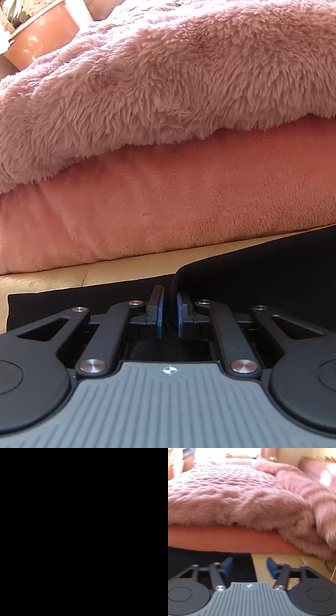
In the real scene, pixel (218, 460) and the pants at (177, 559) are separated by 1944mm, point to point.
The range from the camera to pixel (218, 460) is 1431mm.
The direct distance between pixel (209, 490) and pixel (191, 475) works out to 757mm.
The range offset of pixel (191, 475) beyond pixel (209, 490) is 434mm.
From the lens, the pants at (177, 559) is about 193mm away.
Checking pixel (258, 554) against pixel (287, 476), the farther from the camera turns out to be pixel (287, 476).
